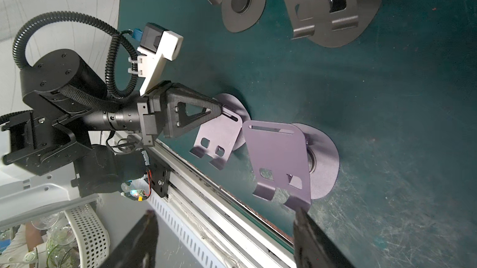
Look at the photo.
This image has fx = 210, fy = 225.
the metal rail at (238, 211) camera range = 33.5 cm
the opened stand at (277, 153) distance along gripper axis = 9.1 cm
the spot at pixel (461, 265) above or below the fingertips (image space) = below
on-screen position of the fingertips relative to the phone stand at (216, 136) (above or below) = below
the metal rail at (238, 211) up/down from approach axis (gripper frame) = down: 20.6 cm
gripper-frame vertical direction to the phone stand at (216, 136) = down
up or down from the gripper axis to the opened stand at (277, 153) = down
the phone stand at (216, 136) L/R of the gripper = left
